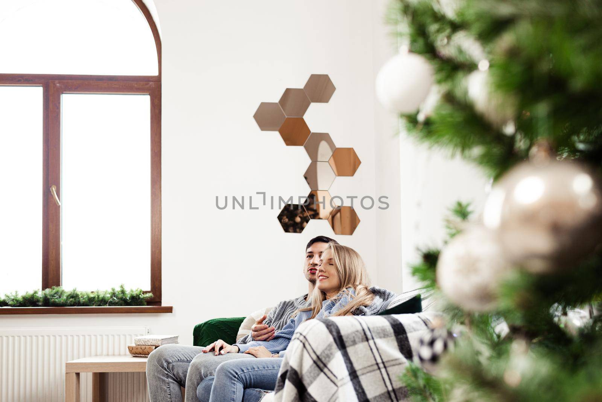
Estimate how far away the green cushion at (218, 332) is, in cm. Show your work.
Edge pixels: (193, 345), (245, 317)
Actual size ≈ 32.6 cm
Size in the image = sqrt((245 - 193)^2 + (345 - 317)^2) = 59 px
Focal length ≈ 510 px
Distance = focal length * actual size / size in the image = 510 * 32.6 / 59 = 281.8 cm
